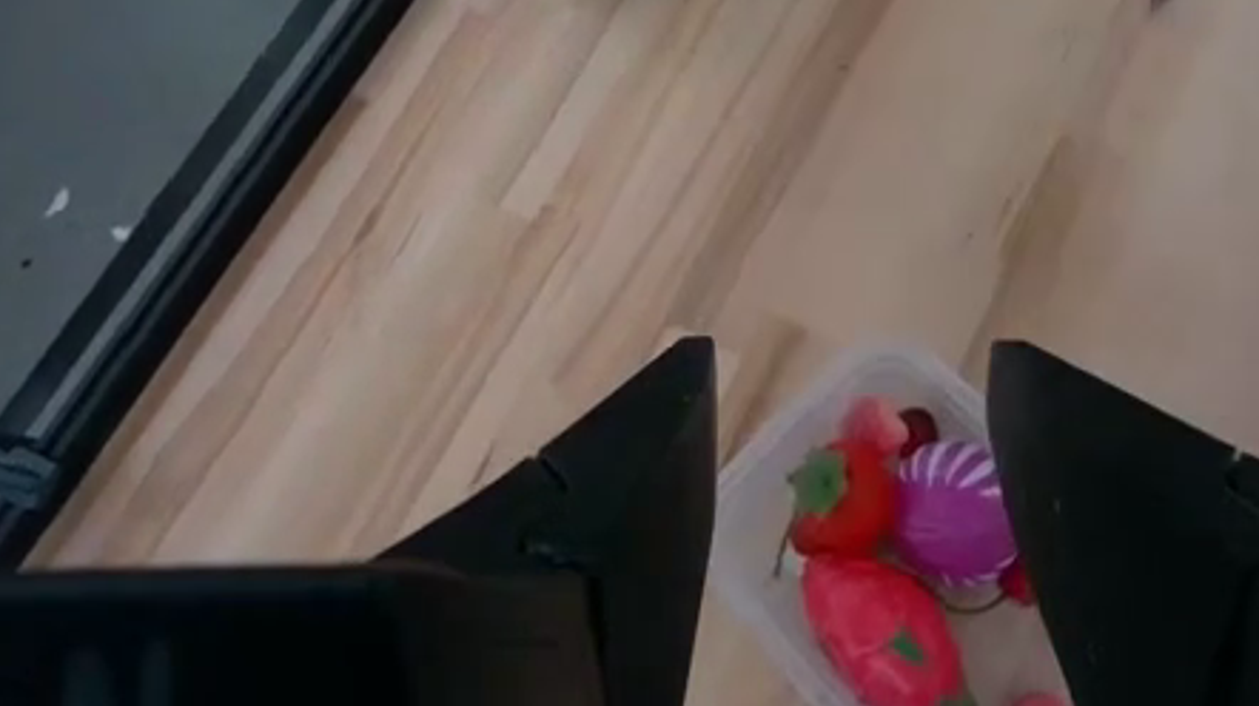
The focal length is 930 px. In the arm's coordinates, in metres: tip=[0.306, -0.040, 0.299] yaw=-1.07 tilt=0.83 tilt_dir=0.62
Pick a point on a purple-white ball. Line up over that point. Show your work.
Purple-white ball: pixel (955, 545)
Going straight down, the gripper lands at: (893, 602)
Error right in the image ≈ 0.024 m
Error up in the image ≈ 0.020 m
Image right, in the arm's axes = (cos(yaw), sin(yaw)) = (cos(-1.07), sin(-1.07)) = (0.480, -0.877)
Image up, in the arm's axes = (-sin(yaw), cos(yaw)) = (0.877, 0.480)
Move = error right · image right + error up · image up = 0.024 · (0.480, -0.877) + 0.020 · (0.877, 0.480) = (0.029, -0.011) m
Target = tip + move = (0.306, -0.040) + (0.029, -0.011) = (0.335, -0.051) m
Distance to move = √(0.029² + (-0.011)²) = 0.031 m
Already lined up (within 0.02 m)? 0.031 ≥ 0.02, so no
